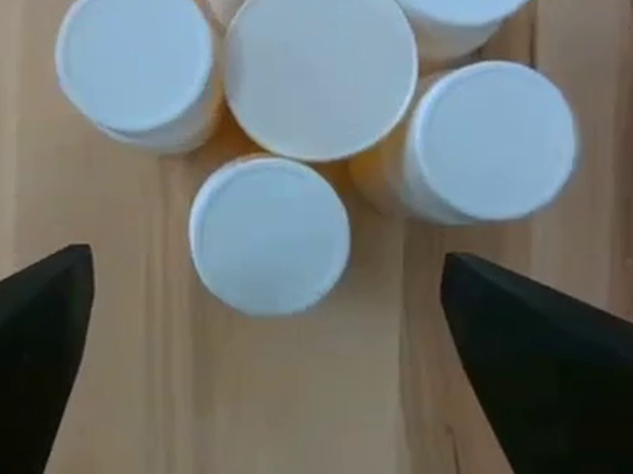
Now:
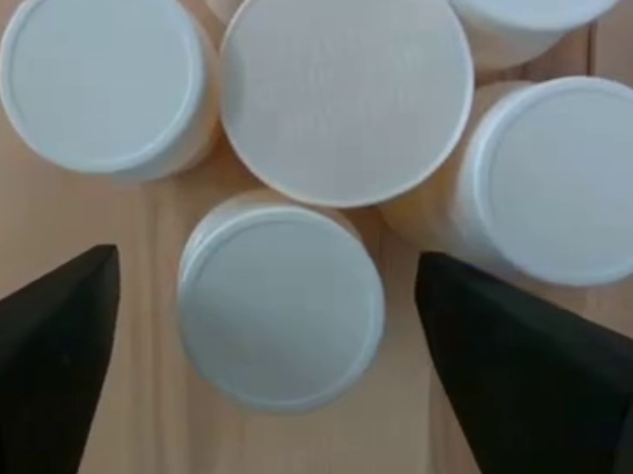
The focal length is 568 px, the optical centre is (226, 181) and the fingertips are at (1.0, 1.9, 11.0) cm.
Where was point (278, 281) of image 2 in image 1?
[267, 215]
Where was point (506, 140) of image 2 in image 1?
[440, 109]
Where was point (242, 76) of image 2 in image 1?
[241, 64]
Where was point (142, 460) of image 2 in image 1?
[153, 397]
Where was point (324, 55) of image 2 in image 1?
[303, 45]
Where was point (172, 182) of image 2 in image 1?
[181, 160]
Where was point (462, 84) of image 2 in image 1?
[409, 70]
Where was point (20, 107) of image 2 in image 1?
[74, 82]
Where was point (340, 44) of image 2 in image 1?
[315, 37]
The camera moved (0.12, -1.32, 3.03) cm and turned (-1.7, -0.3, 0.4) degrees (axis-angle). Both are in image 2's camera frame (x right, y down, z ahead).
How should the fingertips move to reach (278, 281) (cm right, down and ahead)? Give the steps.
In image 1: (267, 215)
Lens distortion: small
Corrected for the turn = (267, 215) rotated by (1.7, 0.3, -0.4) degrees = (270, 198)
Parallax in y = 198 - 281 = -83 px
Pixels from centre = 198 - 181 = 17 px
Depth = (focal length * move down - pixels from centre * move ahead) / parallax = (568 * (-1.32) - 17 * 3.03) / (-83) = (-749.76 - 51.51) / (-83) = -801.27 / (-83) = 9.7 cm
Right of the camera = (x - centre x) * depth / focal length = (278 - 226) * 9.7 / 568 = 0.9 cm
Down from the camera = (y - centre y) * depth / focal length = (281 - 181) * 9.7 / 568 = 1.7 cm
From the fingertips = (right, down, depth) - fingertips = (0.9, 1.7, 9.7) - (1.0, 1.9, 11.0) = (-0.1, -0.2, -1.3) cm
Between the fingers? yes
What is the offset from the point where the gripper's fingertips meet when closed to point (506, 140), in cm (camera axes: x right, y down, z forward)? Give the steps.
In image 1: (440, 109)
Lens distortion: small
Corrected for the turn = (440, 109) rotated by (1.7, 0.3, -0.4) degrees = (444, 90)
Parallax in x = 444 - 506 = -62 px
Pixels from centre = 444 - 226 = 218 px
Depth = (focal length * move right - pixels from centre * move ahead) / parallax = (568 * 0.12 - 218 * 3.03) / (-62) = (68.16 - 660.54) / (-62) = -592.38 / (-62) = 9.6 cm
Right of the camera = (x - centre x) * depth / focal length = (506 - 226) * 9.6 / 568 = 4.7 cm
Down from the camera = (y - centre y) * depth / focal length = (140 - 181) * 9.6 / 568 = -0.7 cm
From the fingertips = (right, down, depth) - fingertips = (4.7, -0.7, 9.6) - (1.0, 1.9, 11.0) = (3.7, -2.6, -1.4) cm
Between the fingers? no
